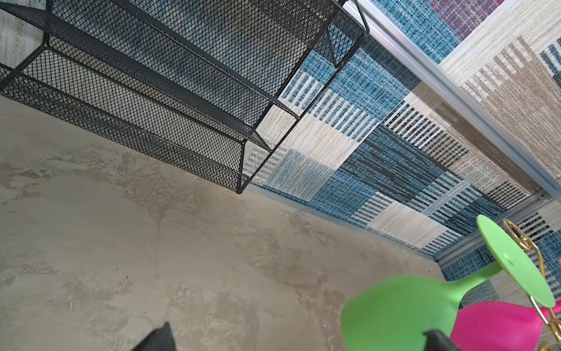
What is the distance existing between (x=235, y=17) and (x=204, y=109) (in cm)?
14.2

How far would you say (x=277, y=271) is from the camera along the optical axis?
528 mm

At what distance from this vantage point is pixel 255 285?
486mm

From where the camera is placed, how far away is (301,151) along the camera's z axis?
2.065ft

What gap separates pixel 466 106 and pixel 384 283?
0.39 metres

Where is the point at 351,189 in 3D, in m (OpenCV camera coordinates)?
(0.181, 0.033, 0.719)

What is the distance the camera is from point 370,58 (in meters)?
0.50

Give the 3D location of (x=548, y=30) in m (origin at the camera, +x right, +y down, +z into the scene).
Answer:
(0.460, -0.232, 0.469)

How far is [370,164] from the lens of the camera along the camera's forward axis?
2.195 ft

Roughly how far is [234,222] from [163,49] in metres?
0.29

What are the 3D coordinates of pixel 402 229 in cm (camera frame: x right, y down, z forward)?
(37.0, 15.3, 85.0)

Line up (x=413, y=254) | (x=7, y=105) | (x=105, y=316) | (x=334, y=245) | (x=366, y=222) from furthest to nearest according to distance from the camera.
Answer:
(x=413, y=254) → (x=366, y=222) → (x=334, y=245) → (x=7, y=105) → (x=105, y=316)

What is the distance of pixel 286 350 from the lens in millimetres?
441

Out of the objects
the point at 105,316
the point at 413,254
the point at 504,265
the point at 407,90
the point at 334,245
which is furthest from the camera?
the point at 413,254

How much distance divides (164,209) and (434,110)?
542 mm

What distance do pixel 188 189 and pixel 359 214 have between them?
1.523 ft

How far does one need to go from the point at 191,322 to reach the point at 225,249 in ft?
0.41

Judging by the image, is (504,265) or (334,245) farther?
(334,245)

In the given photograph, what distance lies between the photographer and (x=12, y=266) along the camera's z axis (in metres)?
0.34

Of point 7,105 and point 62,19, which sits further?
point 7,105

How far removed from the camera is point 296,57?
47.1 cm

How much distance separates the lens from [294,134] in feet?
1.96

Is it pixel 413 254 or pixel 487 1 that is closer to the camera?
pixel 487 1
